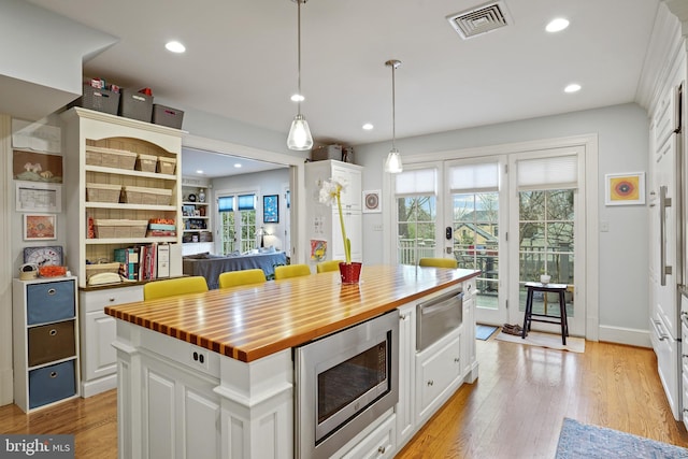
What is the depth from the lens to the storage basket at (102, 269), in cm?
303.9
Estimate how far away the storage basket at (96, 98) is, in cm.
284.8
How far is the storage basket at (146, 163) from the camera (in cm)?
324.2
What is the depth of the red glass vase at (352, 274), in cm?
239.3
